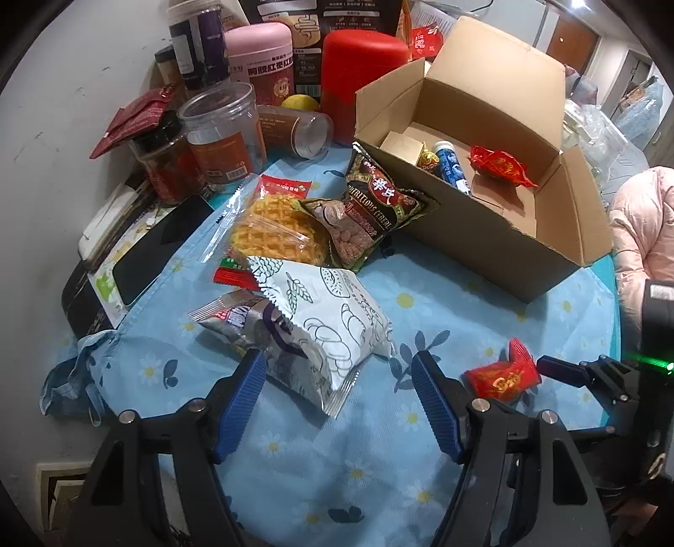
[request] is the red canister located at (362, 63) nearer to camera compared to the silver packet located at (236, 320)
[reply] Nope
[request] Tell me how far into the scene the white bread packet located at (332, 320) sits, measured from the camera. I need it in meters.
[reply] ~0.14m
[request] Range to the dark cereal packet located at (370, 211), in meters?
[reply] ~0.19m
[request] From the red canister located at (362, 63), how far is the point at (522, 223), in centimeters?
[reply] ~28cm
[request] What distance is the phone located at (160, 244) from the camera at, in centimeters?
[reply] ~23cm
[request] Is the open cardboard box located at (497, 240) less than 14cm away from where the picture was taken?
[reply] Nope
